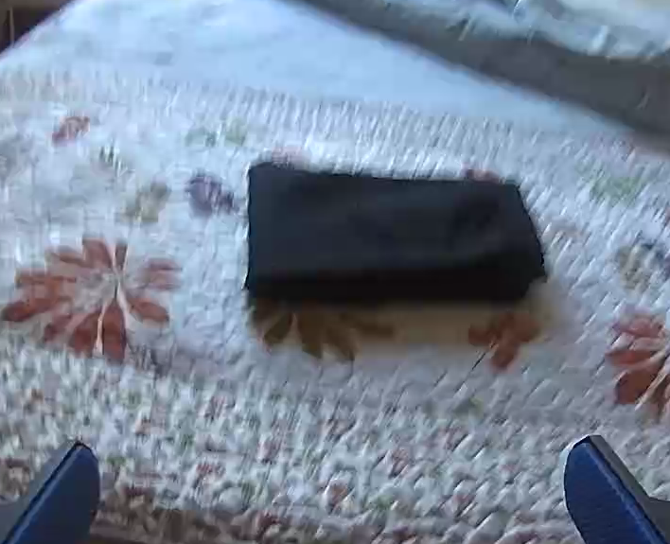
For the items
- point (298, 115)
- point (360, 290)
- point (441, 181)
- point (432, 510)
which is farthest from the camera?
point (298, 115)

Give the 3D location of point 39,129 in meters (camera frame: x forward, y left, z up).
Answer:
(0.747, 0.428, 0.208)

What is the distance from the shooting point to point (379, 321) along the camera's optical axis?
0.550 m

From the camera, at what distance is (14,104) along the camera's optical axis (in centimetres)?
80.3

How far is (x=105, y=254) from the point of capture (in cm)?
56.0

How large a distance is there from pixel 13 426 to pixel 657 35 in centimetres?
128.1

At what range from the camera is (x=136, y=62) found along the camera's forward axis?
1004 mm

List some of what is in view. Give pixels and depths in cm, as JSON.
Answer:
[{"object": "floral quilt", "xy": [106, 390], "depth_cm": 43.8}, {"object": "rumpled grey duvet", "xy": [616, 48], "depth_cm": 104.3}]

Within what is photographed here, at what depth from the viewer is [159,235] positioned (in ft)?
1.963

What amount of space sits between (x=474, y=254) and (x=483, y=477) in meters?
0.238

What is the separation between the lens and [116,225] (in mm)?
603

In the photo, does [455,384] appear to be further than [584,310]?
No

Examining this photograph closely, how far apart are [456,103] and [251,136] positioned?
0.428m

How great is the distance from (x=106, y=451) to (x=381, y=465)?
21.0cm

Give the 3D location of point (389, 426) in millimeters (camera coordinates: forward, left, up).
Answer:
(458, -44, -125)

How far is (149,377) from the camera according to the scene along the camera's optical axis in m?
0.456

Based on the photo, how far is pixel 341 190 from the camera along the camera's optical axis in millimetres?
659

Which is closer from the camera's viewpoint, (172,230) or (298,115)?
(172,230)
